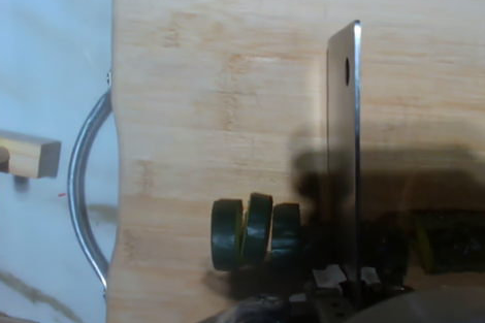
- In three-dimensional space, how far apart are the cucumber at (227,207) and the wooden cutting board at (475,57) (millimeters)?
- About 147mm.
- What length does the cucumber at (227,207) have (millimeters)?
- Looks like 36mm.
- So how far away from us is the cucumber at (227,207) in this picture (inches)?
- 9.2in from the camera.
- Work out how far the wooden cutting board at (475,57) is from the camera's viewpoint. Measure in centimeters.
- The camera is 23.8cm from the wooden cutting board at (475,57).
